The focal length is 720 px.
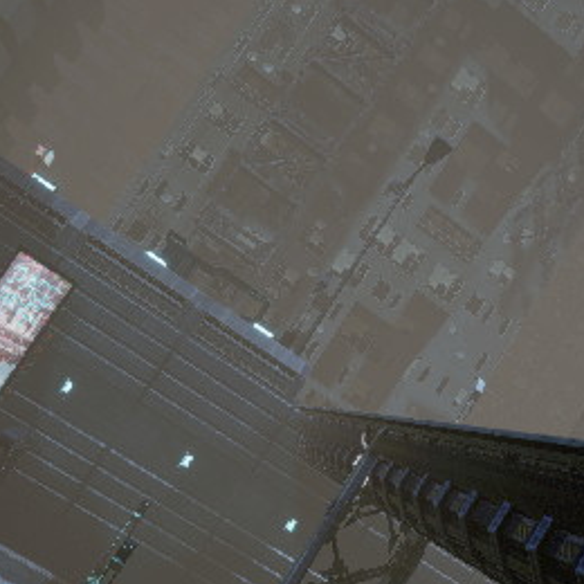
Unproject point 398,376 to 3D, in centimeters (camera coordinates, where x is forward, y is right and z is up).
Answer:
(5169, 790, -644)

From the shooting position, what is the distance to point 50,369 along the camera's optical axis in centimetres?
3195

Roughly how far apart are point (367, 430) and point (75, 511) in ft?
53.3

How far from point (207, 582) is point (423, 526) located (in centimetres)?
1991

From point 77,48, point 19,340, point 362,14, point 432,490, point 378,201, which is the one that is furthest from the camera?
point 77,48

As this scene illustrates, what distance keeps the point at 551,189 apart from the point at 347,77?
1624 centimetres

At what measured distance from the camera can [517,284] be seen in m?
50.5

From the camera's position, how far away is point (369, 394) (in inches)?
2073

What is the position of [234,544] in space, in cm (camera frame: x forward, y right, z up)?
(3165, -259, -1171)

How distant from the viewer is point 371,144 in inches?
1980

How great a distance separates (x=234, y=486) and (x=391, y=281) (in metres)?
21.6

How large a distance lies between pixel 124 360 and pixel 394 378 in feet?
83.4

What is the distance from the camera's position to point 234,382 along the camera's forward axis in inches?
1288

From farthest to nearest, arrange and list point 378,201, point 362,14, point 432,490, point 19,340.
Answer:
point 362,14 > point 378,201 > point 19,340 > point 432,490

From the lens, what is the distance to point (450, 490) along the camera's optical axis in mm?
13212

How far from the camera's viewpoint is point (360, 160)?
51108 millimetres

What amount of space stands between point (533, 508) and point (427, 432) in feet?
18.2

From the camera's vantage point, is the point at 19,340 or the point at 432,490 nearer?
the point at 432,490

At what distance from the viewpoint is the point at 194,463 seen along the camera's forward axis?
1266 inches

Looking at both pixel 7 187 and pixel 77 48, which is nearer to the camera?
pixel 7 187

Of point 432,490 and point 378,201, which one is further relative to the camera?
point 378,201

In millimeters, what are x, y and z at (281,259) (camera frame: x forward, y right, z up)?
(48414, -484, 1672)

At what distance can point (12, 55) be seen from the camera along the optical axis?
2122 inches
